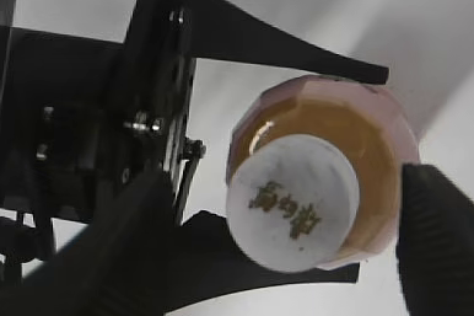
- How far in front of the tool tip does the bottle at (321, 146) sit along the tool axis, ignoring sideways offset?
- Around 2.3 cm
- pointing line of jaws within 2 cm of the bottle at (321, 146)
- Yep
